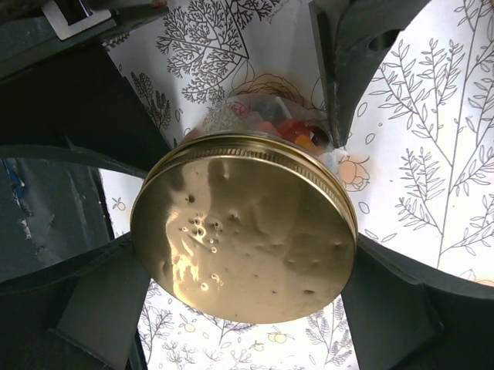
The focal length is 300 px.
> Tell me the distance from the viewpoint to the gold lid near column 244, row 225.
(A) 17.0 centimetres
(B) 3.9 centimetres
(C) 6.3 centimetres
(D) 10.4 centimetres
D
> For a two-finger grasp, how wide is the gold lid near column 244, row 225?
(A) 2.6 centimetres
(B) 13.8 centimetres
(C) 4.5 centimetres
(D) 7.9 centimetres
D
